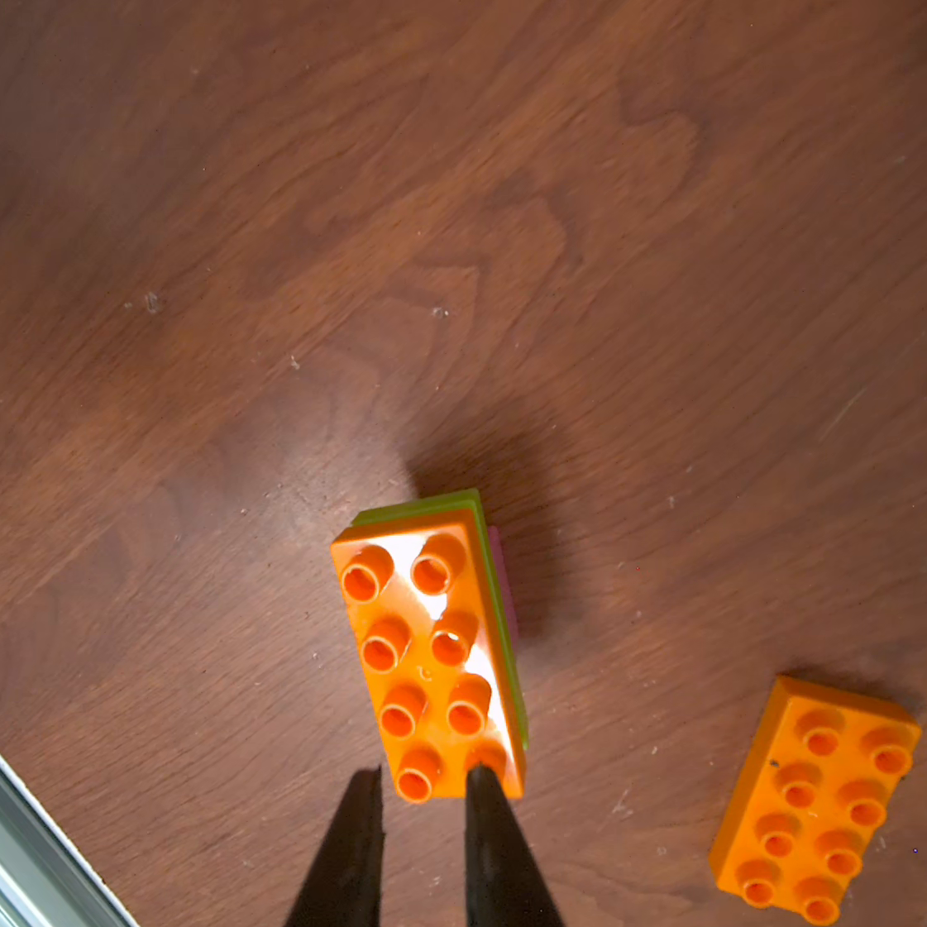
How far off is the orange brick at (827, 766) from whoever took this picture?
I'd estimate 0.15m.
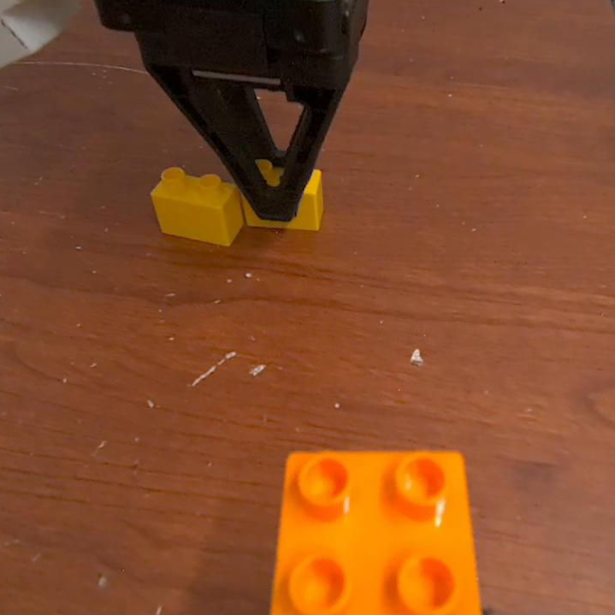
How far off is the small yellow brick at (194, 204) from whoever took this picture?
I'd estimate 0.23m.
